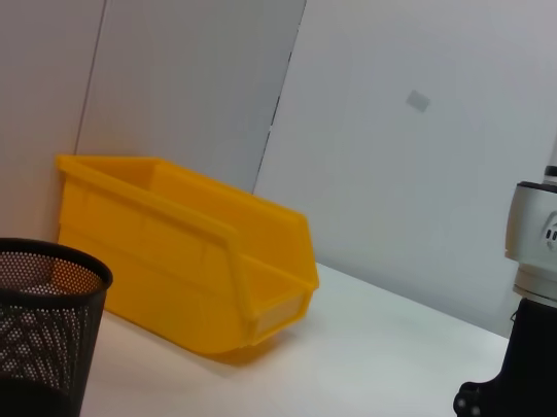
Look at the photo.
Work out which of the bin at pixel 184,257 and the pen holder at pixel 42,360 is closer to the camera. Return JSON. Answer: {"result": "pen holder"}
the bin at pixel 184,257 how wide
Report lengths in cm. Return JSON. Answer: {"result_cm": 24.0}
